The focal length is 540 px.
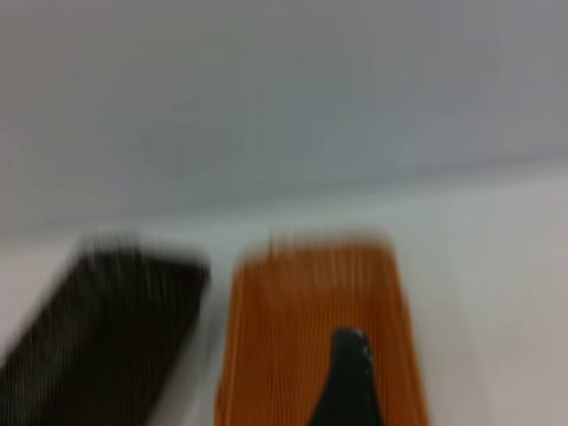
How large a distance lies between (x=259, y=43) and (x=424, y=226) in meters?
0.33

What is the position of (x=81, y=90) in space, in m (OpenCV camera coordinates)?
(-0.254, -0.163, 0.700)

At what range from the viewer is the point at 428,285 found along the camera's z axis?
66.8 cm

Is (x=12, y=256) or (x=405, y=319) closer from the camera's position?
(x=405, y=319)

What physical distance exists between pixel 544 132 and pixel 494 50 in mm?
155

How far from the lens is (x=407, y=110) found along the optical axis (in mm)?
713

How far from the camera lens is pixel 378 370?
0.60 meters

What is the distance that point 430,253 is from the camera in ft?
2.30

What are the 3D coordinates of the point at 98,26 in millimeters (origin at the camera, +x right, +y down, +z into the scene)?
(-212, -224, 637)

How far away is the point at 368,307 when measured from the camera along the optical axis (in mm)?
649

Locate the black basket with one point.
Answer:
[98, 327]

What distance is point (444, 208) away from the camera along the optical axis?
0.75 m

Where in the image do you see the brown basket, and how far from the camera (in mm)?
(311, 327), 650 mm

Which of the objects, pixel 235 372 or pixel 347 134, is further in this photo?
pixel 347 134

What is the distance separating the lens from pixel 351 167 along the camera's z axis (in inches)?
30.85

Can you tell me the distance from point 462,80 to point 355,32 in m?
0.15

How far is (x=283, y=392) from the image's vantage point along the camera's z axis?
597mm

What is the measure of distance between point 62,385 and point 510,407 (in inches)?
19.47
